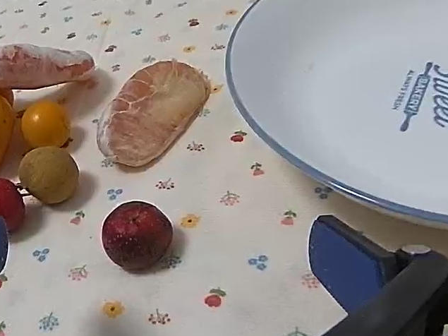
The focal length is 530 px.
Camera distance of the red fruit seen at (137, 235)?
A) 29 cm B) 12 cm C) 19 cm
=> C
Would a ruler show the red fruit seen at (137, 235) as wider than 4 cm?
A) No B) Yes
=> A
